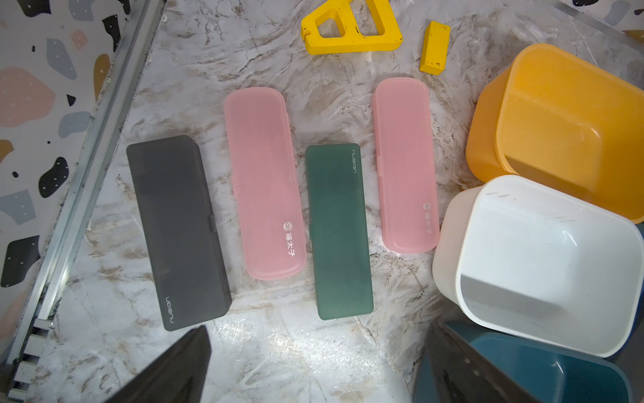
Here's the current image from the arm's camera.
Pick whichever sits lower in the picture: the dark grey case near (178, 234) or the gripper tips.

the gripper tips

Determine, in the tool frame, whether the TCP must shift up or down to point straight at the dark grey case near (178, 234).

down

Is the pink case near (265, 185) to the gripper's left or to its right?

left

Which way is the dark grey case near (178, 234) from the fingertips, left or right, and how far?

153 mm to the left

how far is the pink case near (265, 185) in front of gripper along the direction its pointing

192 mm

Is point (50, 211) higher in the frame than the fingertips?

yes

